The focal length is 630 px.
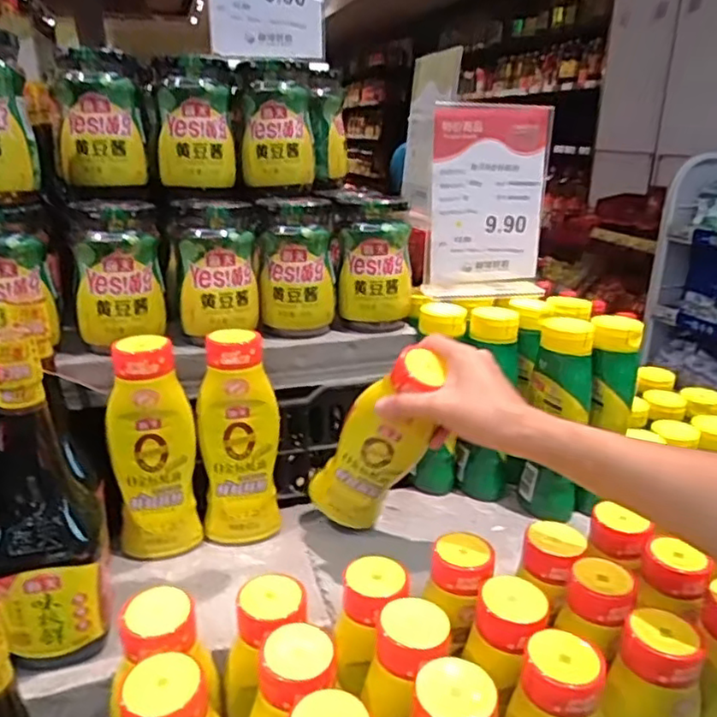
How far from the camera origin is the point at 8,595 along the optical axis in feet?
1.514

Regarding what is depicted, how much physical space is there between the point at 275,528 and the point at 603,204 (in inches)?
92.10

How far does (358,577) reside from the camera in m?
0.499

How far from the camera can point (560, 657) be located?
426 mm

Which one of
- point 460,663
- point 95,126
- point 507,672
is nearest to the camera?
point 460,663

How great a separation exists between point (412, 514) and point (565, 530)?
0.201m

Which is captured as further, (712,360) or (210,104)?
(712,360)

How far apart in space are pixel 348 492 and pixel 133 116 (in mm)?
450

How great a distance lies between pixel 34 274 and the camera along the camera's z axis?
1.904ft

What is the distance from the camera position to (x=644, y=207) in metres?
2.458

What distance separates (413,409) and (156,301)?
0.284 metres

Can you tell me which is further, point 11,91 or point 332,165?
point 332,165

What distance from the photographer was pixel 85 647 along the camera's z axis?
0.507 metres

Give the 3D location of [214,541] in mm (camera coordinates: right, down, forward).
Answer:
(-150, 190, 651)

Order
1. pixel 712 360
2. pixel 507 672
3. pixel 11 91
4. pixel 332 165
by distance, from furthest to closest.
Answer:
pixel 712 360 > pixel 332 165 > pixel 11 91 > pixel 507 672

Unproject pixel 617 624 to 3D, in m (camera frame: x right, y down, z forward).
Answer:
(0.200, 0.205, 0.484)

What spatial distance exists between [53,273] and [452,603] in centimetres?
52.4

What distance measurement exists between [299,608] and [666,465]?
0.290m

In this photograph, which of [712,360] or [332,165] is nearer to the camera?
[332,165]

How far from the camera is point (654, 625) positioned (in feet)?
1.491

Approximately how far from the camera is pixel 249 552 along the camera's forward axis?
64.3 centimetres

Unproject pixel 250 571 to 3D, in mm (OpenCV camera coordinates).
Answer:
(-106, 209, 616)

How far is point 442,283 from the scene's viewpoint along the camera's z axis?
0.777 metres
